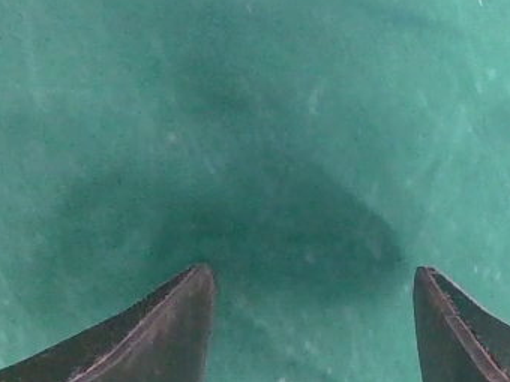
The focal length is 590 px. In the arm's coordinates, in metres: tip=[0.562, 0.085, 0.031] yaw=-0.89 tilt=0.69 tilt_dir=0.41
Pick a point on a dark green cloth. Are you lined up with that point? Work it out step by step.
Dark green cloth: at (321, 69)
Spot straight below the gripper: (305, 267)
Gap right in the picture ≈ 0.005 m
Gap up in the picture ≈ 0.052 m
Picture right, in the arm's axes = (cos(yaw), sin(yaw)) = (cos(-0.89), sin(-0.89)) = (0.629, -0.777)
Picture up, in the arm's axes = (-sin(yaw), cos(yaw)) = (0.777, 0.629)
Move = gap right × picture right + gap up × picture up = 0.005 × (0.629, -0.777) + 0.052 × (0.777, 0.629) = (0.044, 0.029) m
New position = tip + move = (0.562, 0.085) + (0.044, 0.029) = (0.606, 0.114) m
Length of the move = √(0.044² + 0.029²) = 0.053 m
Lined up (within 0.02 m)? 0.053 ≥ 0.02, so no
